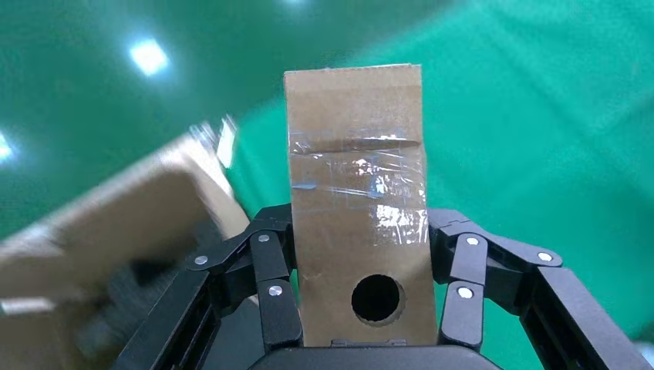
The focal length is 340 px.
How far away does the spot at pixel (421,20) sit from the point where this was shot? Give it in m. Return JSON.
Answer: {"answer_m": 0.619}
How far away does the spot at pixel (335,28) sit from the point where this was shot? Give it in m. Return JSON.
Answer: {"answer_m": 0.613}
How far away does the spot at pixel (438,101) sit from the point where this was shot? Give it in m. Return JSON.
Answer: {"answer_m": 0.580}
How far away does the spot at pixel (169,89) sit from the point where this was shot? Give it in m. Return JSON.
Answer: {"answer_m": 0.579}
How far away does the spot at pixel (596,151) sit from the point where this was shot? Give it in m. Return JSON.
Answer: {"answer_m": 0.561}
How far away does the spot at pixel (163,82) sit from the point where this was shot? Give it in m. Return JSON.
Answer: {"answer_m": 0.581}
